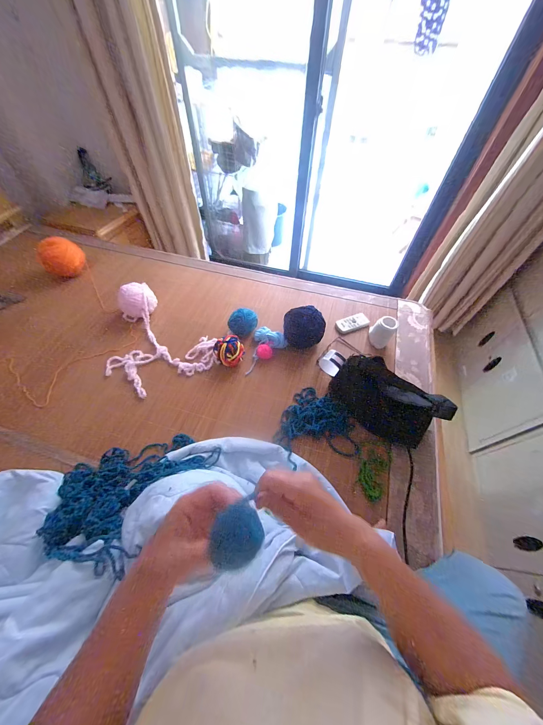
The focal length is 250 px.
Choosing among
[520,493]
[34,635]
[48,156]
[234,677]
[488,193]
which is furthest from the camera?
[48,156]

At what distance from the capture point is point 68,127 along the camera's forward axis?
117.5 centimetres

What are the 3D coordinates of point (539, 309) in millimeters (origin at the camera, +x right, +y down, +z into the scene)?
(1018, -200, 935)

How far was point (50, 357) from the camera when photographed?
87.5 centimetres

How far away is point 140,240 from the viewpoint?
4.847 ft

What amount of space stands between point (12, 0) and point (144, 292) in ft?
3.71

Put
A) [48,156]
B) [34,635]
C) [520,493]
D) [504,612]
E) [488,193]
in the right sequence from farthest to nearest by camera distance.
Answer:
[48,156]
[488,193]
[520,493]
[504,612]
[34,635]

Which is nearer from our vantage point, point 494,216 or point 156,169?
point 494,216

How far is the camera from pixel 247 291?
39.97 inches

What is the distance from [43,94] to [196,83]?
2.788ft

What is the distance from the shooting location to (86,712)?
0.23m

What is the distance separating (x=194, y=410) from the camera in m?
0.73

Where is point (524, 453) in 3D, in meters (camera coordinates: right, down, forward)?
(0.909, 0.327, 0.885)

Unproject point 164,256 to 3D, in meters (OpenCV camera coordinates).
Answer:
(-0.500, -0.493, 1.147)

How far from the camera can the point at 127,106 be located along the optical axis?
3.526 ft

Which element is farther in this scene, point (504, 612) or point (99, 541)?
point (504, 612)

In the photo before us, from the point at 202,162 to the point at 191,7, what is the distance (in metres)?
0.57

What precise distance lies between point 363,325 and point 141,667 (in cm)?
91.7

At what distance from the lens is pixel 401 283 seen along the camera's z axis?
56.73 inches

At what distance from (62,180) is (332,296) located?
5.043 feet

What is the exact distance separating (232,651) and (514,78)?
164.9 centimetres

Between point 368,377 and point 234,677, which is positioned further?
point 368,377

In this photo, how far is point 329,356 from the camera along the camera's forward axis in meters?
0.74
